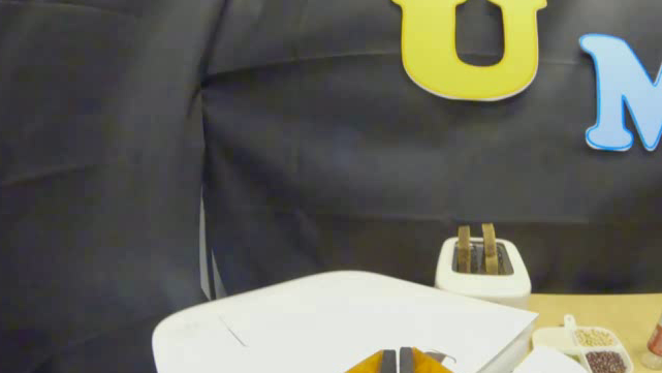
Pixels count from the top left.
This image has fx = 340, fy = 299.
### Relative to the camera, is the point at x=475, y=11 nearer than the point at x=300, y=239?
yep

### the depth at the point at x=541, y=275? Answer in millimetres. Answer in a sentence.
Seen from the camera, the point at x=541, y=275 lies at a depth of 624 mm.

### Work out which of the point at x=285, y=273 and the point at x=489, y=100 is closer to the camera. Answer in a sentence.
In the depth comparison of the point at x=285, y=273 and the point at x=489, y=100, the closer one is the point at x=489, y=100.

### distance camera the point at x=546, y=124
Answer in millimetres. Answer in a sentence.
The distance from the camera to the point at x=546, y=124 is 567 mm.

### quick q: the point at x=553, y=191 under 1000 mm from the cam?
yep

### What's the straight distance from the point at x=541, y=275 over to the point at x=546, y=124? Answer in millimetres. Answer in a sentence.
As the crow flies, the point at x=541, y=275 to the point at x=546, y=124 is 397 mm.

### How far is the point at x=489, y=100 located from the point at x=285, y=273? Answer in millimetres. Answer in a sentence.
The actual distance between the point at x=489, y=100 and the point at x=285, y=273 is close to 713 mm.

